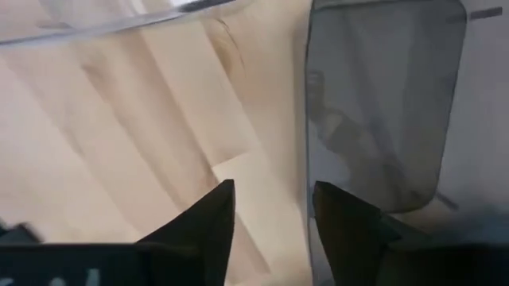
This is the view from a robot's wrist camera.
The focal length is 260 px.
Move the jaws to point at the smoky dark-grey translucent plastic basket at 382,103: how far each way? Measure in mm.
92 millimetres right, 14 millimetres up

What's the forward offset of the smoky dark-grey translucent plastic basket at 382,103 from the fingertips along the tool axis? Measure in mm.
About 109 millimetres

